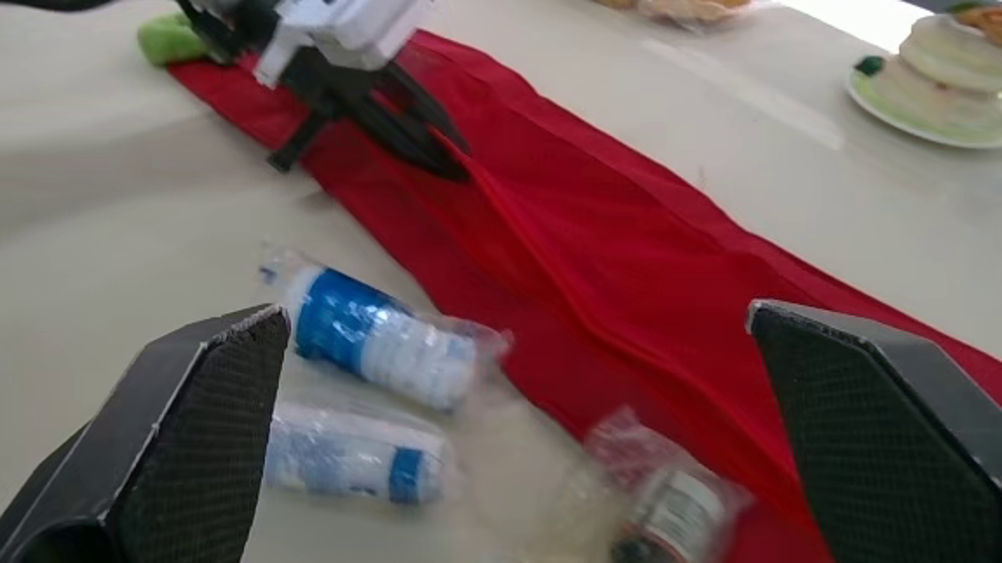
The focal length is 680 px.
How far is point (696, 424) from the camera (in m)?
0.27
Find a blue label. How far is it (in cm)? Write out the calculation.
Location: (342, 307)
Edges: (328, 360), (363, 284)
Apparent span = sqrt((363 - 328)**2 + (360 - 284)**2) = 84 px
Physical span ~ 3.4 cm
Depth = focal length * physical span / apparent span = 680 * 3.4 / 84 = 27.5 cm
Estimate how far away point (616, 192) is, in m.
0.36
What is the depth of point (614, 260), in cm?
33.0
